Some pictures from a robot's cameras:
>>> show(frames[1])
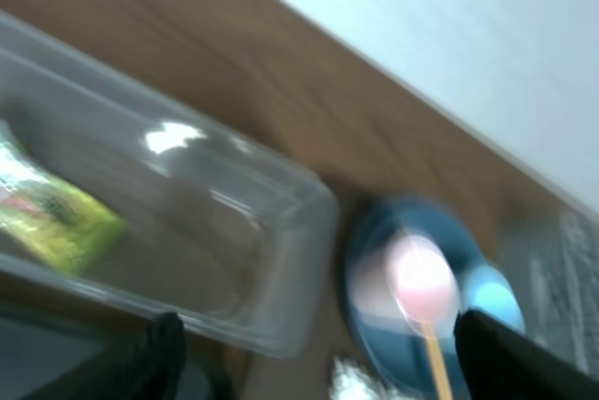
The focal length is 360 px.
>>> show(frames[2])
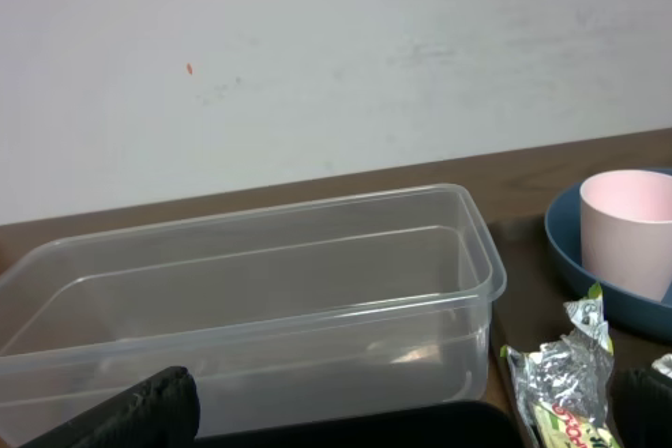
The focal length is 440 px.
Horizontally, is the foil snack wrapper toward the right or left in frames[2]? Right.
